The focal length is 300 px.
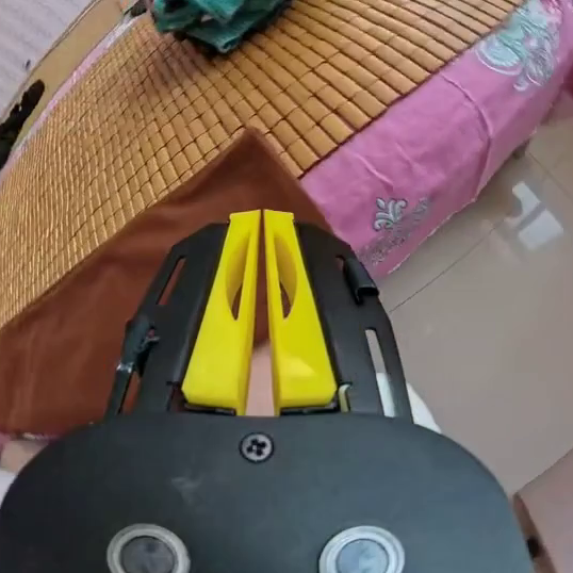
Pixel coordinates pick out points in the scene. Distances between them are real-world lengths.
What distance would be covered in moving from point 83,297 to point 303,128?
37.4 cm

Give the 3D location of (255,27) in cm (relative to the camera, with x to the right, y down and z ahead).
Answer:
(-3.9, -36.2, 31.5)

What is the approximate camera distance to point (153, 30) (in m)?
0.458

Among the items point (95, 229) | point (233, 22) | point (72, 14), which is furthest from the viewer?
point (72, 14)

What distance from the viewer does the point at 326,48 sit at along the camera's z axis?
28.2 centimetres

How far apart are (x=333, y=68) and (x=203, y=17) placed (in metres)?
0.214

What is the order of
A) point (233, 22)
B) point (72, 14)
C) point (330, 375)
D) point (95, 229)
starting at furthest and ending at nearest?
point (72, 14)
point (95, 229)
point (233, 22)
point (330, 375)

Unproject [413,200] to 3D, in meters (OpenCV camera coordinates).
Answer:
(0.125, -0.078, 0.267)

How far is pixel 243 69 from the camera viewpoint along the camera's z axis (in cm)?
32.7

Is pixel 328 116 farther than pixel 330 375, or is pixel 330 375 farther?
pixel 328 116

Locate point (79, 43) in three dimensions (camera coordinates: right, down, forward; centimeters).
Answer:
(-79.4, -88.3, 69.7)

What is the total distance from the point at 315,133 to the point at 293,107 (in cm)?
4.9

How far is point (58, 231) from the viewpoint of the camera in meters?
0.458

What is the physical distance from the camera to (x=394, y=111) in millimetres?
247

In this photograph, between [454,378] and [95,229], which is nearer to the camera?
[95,229]

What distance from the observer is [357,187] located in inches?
10.30

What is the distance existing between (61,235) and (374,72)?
1.861 ft

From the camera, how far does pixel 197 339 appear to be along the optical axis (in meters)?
0.073

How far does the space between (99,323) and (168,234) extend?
6.69 inches

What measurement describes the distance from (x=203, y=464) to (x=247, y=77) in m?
0.408

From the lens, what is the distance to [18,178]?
63.4 cm

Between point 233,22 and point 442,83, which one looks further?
point 233,22

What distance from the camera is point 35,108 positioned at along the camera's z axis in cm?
73.4
